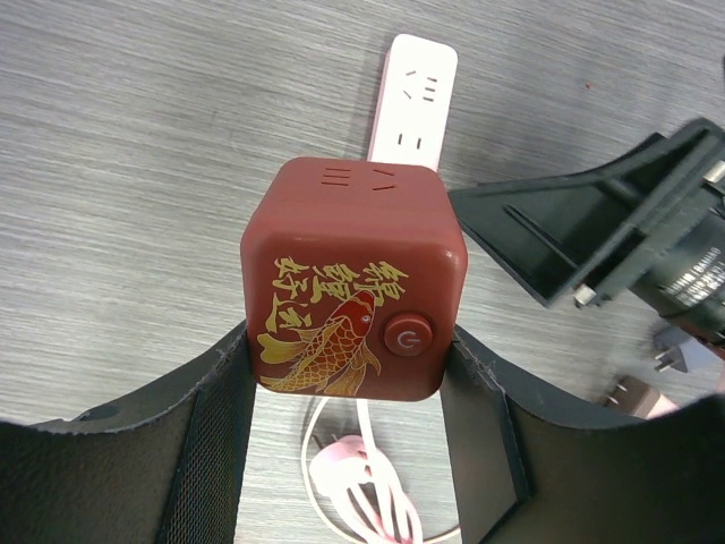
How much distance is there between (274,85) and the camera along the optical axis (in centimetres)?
29.4

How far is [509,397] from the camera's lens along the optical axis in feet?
0.28

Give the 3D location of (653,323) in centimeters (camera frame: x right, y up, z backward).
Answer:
(24.7, -4.2, -37.6)

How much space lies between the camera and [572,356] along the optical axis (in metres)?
0.37

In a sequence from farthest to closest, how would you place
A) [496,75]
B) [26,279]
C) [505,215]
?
[496,75] → [26,279] → [505,215]

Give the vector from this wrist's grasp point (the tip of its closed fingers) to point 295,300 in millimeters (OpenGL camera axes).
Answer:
(-13, 12, 41)

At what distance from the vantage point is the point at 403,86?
279 mm

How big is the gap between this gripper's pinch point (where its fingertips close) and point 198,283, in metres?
0.19

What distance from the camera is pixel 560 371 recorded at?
36.7 cm

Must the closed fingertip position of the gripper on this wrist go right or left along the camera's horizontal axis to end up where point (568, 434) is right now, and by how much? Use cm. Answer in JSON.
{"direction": "right", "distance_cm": 1.9}

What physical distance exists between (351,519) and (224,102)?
308mm

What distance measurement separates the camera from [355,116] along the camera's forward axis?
0.31 metres

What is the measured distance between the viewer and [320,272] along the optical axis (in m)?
0.10

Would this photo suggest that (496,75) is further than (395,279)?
Yes

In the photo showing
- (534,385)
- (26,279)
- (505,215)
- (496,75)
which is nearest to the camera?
(534,385)

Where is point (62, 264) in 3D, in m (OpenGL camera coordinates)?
(-0.196, 0.006, -0.287)

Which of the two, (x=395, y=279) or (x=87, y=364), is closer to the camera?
(x=395, y=279)

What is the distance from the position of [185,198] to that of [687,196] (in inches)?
11.04

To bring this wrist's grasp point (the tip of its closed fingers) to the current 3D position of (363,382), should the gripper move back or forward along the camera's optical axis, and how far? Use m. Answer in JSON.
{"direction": "back", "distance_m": 0.030}

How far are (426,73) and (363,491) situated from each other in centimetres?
30.8

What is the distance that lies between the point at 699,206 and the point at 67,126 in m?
0.35

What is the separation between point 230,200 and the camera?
30.0 centimetres

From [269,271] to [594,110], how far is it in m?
0.33

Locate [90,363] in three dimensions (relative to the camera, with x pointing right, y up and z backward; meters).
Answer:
(-0.186, -0.060, -0.299)

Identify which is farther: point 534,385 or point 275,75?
point 275,75

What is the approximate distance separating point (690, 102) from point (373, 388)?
15.16 inches

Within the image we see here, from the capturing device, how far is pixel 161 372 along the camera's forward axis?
0.31 m
